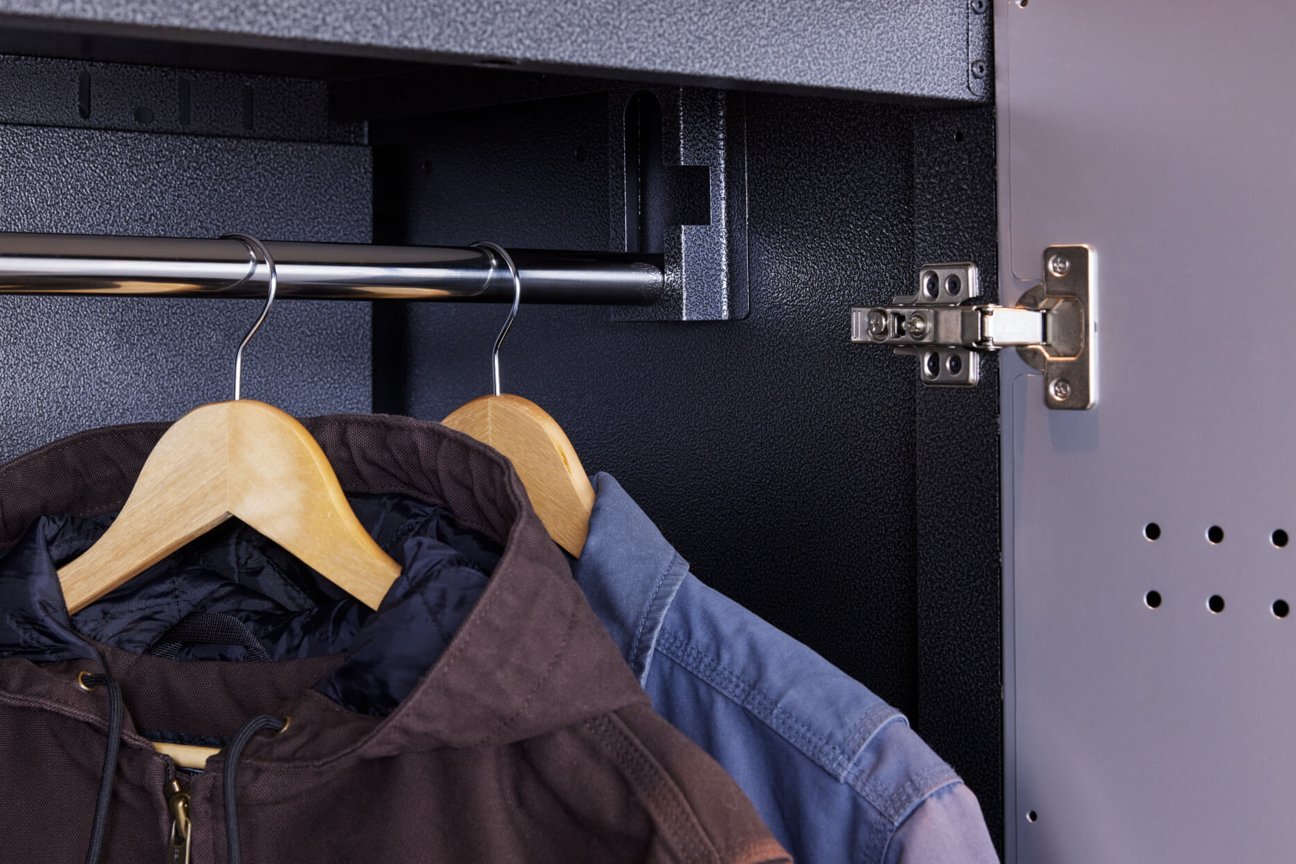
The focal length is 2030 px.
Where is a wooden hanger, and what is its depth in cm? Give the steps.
Pixel: (236, 486)
Endpoints: (65, 591), (326, 458)
Apparent size = sqrt((326 - 65)**2 + (591 - 458)**2) = 293 px
Actual size ~ 13.4 cm
Depth = focal length * actual size / apparent size = 2030 * 13.4 / 293 = 92.8 cm
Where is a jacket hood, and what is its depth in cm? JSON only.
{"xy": [315, 630], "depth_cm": 99.3}
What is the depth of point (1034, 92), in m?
0.893
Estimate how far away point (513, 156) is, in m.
1.211
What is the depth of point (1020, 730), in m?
0.908
